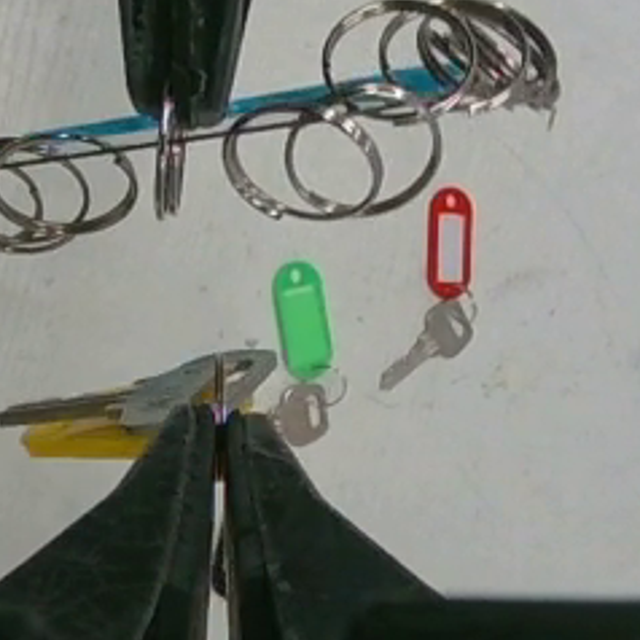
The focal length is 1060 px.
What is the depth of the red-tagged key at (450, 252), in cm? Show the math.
Actual size ≈ 4.7 cm
Edge pixels: (450, 189), (450, 297)
Size in the image = 297 − 189 = 108 px
Distance = focal length × actual size ÷ size in the image = 1060 × 4.7 ÷ 108 = 46.1 cm
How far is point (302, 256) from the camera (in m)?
0.434
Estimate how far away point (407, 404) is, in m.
0.461
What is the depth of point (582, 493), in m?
0.510
